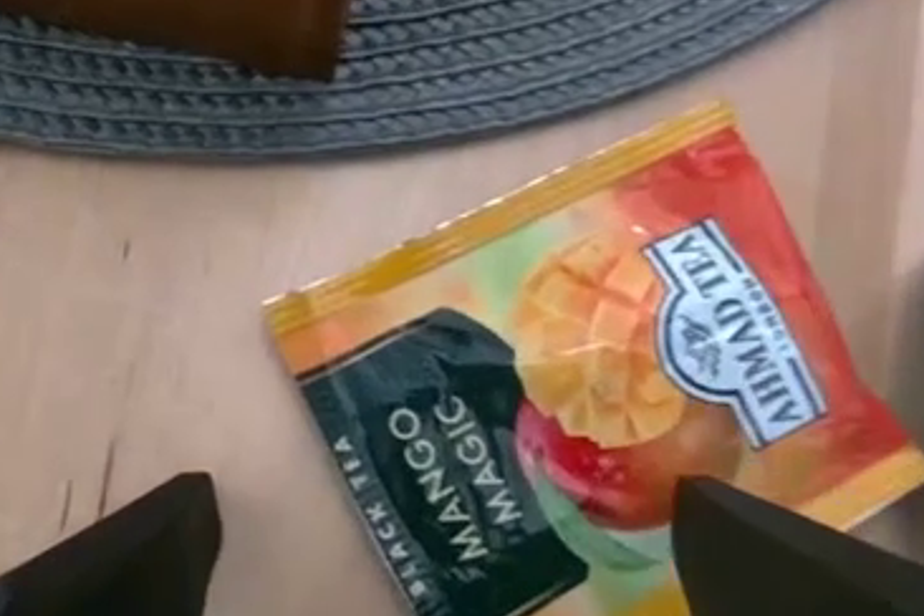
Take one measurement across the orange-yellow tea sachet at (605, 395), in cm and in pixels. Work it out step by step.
True span: about 6.7 cm
Edge pixels: (370, 532), (812, 276)
Span in the image = sqrt((812 - 370)^2 + (532 - 276)^2) = 511 px
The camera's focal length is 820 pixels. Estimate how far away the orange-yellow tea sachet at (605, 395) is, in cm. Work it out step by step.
Distance = focal length * true span / span in the image = 820 * 6.7 / 511 = 10.8 cm
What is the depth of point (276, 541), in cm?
9.7
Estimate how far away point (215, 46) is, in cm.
10.2
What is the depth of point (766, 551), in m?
0.085
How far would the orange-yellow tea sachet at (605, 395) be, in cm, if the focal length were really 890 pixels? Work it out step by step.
Distance = focal length * true span / span in the image = 890 * 6.7 / 511 = 11.7 cm
